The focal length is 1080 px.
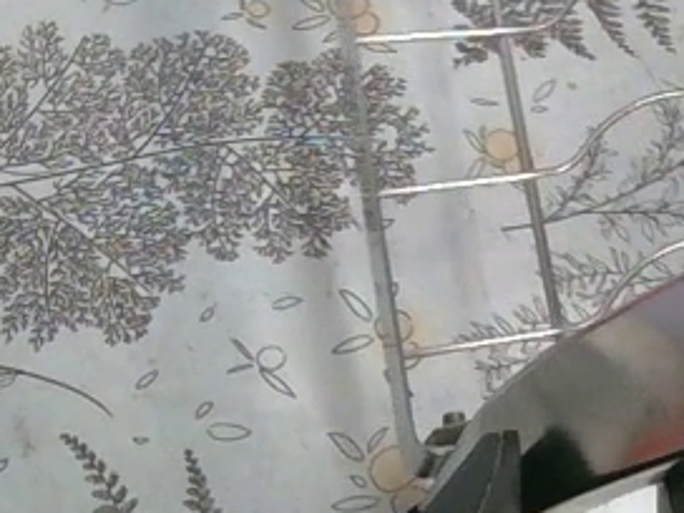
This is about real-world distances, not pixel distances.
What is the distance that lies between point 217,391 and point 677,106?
15.1 centimetres

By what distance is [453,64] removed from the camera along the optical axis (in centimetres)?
31.2

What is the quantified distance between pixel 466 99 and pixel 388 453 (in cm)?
10.2

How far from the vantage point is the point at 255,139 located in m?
0.304

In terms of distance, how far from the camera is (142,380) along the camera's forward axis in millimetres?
281

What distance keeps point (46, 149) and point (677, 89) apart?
0.172 meters

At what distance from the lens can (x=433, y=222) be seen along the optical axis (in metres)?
0.295

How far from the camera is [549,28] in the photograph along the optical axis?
12.45 inches

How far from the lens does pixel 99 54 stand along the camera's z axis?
0.312 m

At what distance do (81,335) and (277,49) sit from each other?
9.3 cm

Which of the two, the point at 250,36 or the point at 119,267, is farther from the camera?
the point at 250,36

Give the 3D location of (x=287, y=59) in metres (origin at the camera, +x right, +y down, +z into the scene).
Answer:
(-0.013, -0.054, 0.312)

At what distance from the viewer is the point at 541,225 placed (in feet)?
0.966

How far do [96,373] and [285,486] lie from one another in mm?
53

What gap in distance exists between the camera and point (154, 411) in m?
0.278

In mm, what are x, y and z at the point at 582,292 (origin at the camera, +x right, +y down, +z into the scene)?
(65, 10, 288)

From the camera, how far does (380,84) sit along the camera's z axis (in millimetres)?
309

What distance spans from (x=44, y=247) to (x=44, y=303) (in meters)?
0.014

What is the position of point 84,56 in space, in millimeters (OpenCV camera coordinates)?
(-65, -52, 312)
